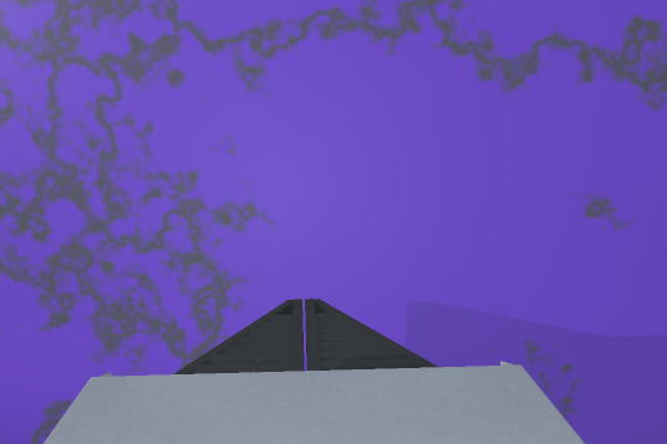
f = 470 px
To bring the fingertips to the surface at <380, 253>, the gripper must move 2.4 centimetres to the right, 0.8 centimetres up and 3.3 centimetres forward.
Straight-line range from the fingertips to the surface at <533, 61>: 9.8 centimetres.
